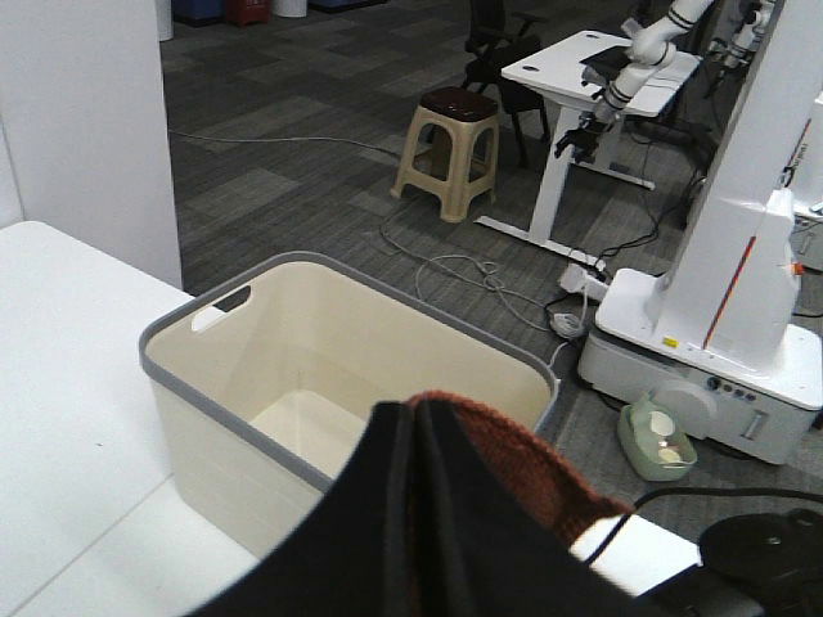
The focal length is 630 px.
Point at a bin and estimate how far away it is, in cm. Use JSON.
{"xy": [266, 384], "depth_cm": 80.3}
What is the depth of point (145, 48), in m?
1.284
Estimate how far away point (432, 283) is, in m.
2.403
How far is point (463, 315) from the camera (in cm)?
226.0
